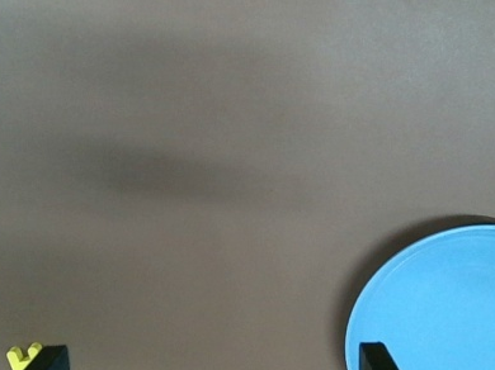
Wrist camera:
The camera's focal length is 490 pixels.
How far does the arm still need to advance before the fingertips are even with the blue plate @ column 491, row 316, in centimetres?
21.0 cm.
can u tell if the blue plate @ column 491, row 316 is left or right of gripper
For the blue plate @ column 491, row 316, it's right.
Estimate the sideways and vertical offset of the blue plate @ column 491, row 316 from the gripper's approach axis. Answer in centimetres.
Shift 20.4 cm to the right and 7.9 cm down.
